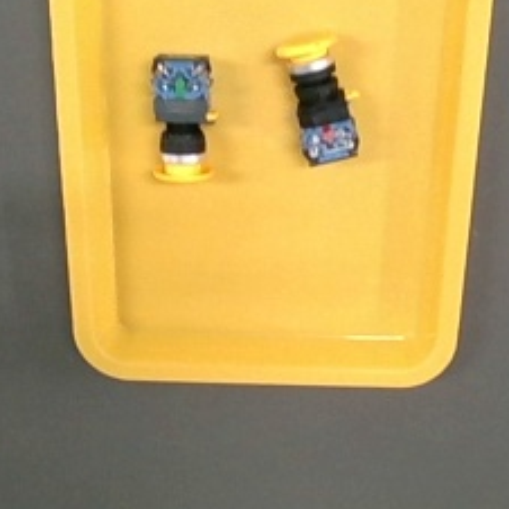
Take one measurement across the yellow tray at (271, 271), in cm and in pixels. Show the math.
Physical size ≈ 26.5 cm
Edge pixels: (59, 119), (478, 134)
Apparent size = sqrt((478 - 59)^2 + (134 - 119)^2) = 419 px
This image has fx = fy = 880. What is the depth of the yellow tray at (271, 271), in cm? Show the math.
Depth = focal length * physical size / apparent size = 880 * 26.5 / 419 = 55.7 cm
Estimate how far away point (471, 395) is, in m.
0.654
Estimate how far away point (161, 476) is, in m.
0.680
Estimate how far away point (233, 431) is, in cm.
66.6
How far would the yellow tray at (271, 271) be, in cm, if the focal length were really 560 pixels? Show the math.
Depth = focal length * physical size / apparent size = 560 * 26.5 / 419 = 35.4 cm
